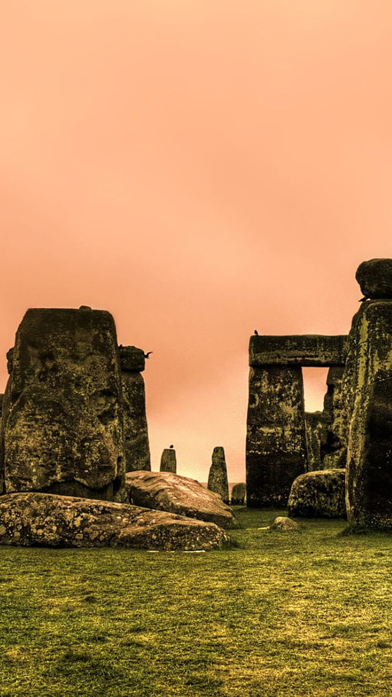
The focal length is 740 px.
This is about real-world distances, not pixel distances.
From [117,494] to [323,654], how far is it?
5.77 metres

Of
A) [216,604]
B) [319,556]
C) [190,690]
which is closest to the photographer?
[190,690]

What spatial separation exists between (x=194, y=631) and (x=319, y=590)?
125cm

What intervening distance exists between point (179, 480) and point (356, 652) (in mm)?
7156

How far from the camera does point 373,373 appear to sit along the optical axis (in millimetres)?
7731

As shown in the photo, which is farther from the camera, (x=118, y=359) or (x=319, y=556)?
(x=118, y=359)

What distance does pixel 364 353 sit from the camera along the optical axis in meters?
7.93

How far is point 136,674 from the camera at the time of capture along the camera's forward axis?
3053 millimetres

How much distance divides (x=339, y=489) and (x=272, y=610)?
647 cm

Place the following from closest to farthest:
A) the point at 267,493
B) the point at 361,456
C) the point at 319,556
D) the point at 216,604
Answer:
1. the point at 216,604
2. the point at 319,556
3. the point at 361,456
4. the point at 267,493

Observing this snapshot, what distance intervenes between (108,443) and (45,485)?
0.87 meters

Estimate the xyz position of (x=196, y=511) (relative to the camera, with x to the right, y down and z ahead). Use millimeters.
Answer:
(2, 1887, 8627)

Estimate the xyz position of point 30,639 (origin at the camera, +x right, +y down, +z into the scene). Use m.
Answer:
(-0.78, 1.37, 3.52)

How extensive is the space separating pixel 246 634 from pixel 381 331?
4.78m

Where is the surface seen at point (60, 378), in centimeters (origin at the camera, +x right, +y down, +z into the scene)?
(-161, 36, 876)

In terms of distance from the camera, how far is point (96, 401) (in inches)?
348

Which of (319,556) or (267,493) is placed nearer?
(319,556)

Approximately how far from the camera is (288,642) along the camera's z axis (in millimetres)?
3516

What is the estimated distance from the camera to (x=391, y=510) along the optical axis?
25.0 feet

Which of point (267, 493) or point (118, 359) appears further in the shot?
point (267, 493)

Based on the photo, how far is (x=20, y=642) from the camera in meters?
3.47

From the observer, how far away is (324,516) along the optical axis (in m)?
10.2

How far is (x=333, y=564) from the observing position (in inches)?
221
